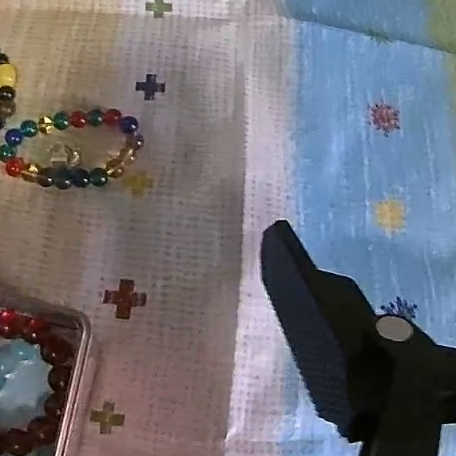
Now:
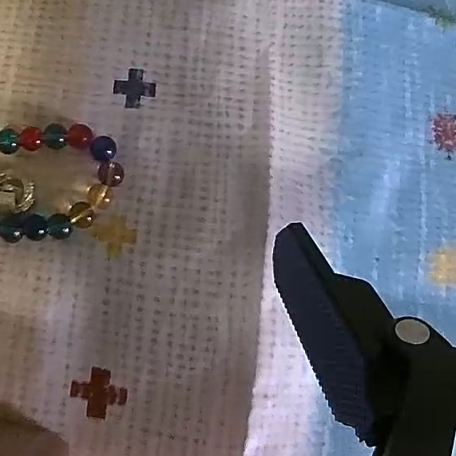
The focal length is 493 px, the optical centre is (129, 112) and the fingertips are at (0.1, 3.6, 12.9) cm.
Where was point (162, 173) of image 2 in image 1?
[171, 141]
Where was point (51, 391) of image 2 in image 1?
[89, 298]
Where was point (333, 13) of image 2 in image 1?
[289, 34]
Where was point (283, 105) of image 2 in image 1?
[255, 97]
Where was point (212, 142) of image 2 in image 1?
[205, 122]
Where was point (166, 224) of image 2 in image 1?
[174, 174]
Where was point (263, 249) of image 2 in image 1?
[243, 190]
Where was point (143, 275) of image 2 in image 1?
[158, 209]
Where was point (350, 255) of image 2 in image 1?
[310, 200]
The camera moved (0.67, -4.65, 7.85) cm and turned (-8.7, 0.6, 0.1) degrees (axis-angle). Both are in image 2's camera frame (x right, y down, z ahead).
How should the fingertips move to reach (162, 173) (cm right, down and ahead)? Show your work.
In image 1: (171, 141)
Lens distortion: small
Without the rotation = (171, 141) rotated by (8.7, -0.6, -0.1) degrees = (166, 66)
Parallax in y = 66 - 173 = -107 px
Pixels from centre = 66 - 112 = -46 px
Depth = (focal length * move down - pixels from centre * move ahead) / parallax = (493 * (-4.65) - (-46) * 7.85) / (-107) = (-2292.45 - (-361.1)) / (-107) = -1931.35 / (-107) = 18.1 cm
Right of the camera = (x - centre x) * depth / focal length = (162 - 129) * 18.1 / 493 = 1.2 cm
Down from the camera = (y - centre y) * depth / focal length = (173 - 112) * 18.1 / 493 = 2.2 cm
From the fingertips = (right, down, depth) - fingertips = (1.2, 2.2, 18.1) - (0.1, 3.6, 12.9) = (1.1, -1.4, 5.2) cm
Between the fingers? no
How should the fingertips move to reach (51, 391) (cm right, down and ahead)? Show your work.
In image 1: (89, 298)
Lens distortion: too large to triangulate
Depth: about 15.4 cm
Right of the camera: about -2.8 cm
Down from the camera: about 10.0 cm
From the fingertips = (right, down, depth) - fingertips = (-2.8, 10.0, 15.4) - (0.1, 3.6, 12.9) = (-2.9, 6.4, 2.5) cm
Between the fingers? no
